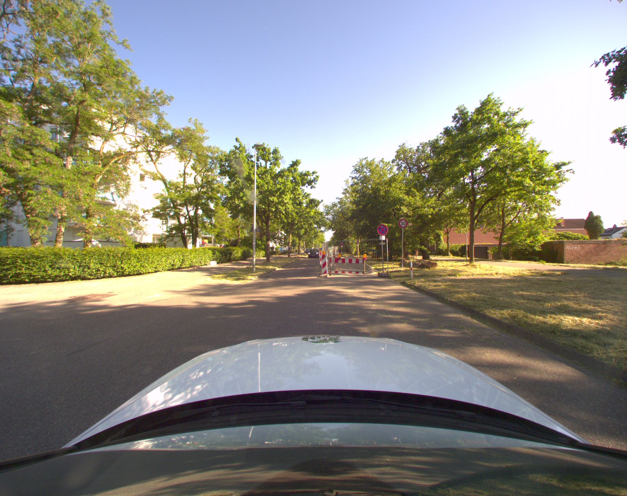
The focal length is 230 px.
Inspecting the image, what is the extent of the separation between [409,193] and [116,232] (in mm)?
23740

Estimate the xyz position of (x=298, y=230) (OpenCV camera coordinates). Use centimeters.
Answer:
(-329, -279, 4048)

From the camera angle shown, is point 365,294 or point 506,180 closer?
point 365,294

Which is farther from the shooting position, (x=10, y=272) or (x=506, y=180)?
(x=506, y=180)

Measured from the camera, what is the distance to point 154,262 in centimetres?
1388

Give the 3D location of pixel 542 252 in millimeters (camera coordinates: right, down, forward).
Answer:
(22918, 612, 23921)

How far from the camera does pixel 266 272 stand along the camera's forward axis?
1602 centimetres

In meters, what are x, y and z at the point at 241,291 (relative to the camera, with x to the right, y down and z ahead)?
(-2.96, 1.72, 9.04)

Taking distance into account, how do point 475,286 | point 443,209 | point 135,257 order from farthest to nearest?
1. point 443,209
2. point 135,257
3. point 475,286

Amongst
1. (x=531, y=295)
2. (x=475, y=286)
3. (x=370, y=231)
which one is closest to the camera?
(x=531, y=295)

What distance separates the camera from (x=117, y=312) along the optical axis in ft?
20.5

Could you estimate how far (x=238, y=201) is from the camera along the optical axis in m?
23.2

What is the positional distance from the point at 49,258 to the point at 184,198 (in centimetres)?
1355

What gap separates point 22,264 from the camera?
1009cm

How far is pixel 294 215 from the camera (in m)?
24.8

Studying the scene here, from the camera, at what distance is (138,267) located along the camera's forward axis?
12967 mm

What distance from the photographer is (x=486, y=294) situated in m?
6.75

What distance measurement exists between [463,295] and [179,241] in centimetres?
3247

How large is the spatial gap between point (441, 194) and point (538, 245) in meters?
10.6

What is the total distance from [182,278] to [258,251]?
76.9 feet

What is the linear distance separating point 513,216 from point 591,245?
6.41m

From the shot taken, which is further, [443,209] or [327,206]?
[327,206]

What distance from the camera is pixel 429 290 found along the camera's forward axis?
8.02 m
